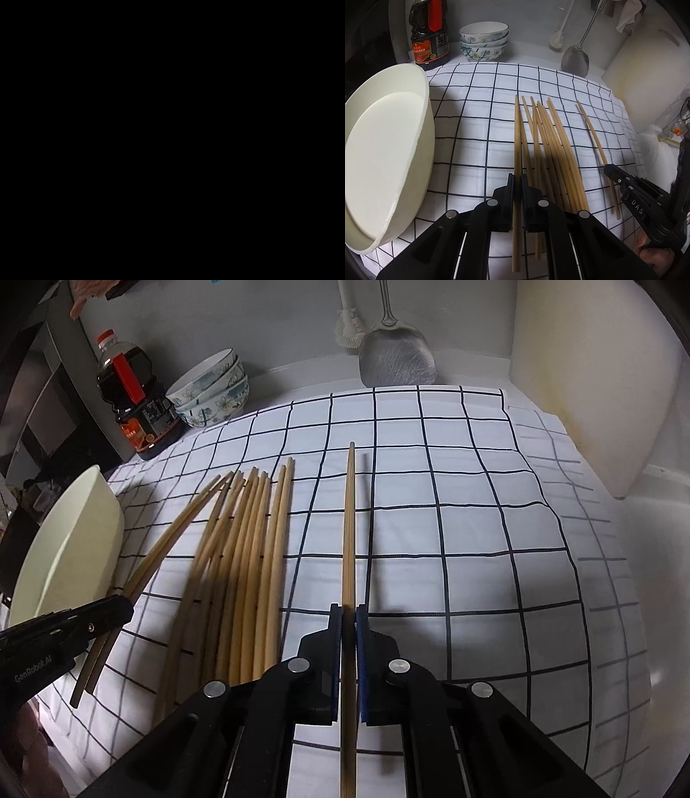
Prompt: Give the depth of the spot at (442, 161) relative to the camera.
Response: 15.4 centimeters

Prompt: I'd like the distance from the camera to the spot at (465, 76).
Response: 23.4 centimeters

Prompt: Out of the steel spatula seen at (575, 57) and the white checked cloth seen at (479, 120), which is closer in?
Response: the white checked cloth

Prompt: I'd like the distance from the camera to the brush seen at (558, 40).
Response: 29.1 centimeters

Prompt: Give me the range from the camera to the spot at (425, 182).
Response: 11.1 centimeters

